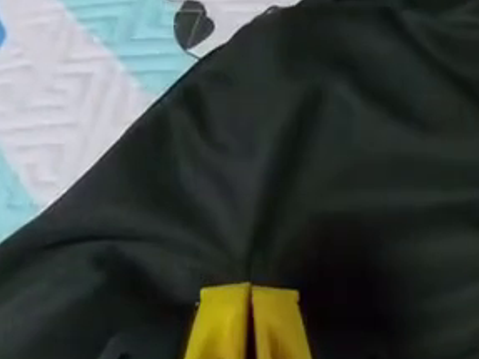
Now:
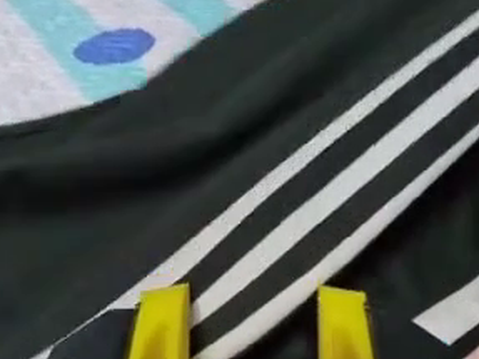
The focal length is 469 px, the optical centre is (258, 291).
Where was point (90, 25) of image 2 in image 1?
out of view
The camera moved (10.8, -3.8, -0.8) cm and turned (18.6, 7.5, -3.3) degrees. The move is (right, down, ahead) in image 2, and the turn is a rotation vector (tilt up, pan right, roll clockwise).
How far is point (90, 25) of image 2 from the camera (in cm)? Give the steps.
Same point in image 1: out of view, so can't triangulate
Estimated depth ≈ 45.2 cm
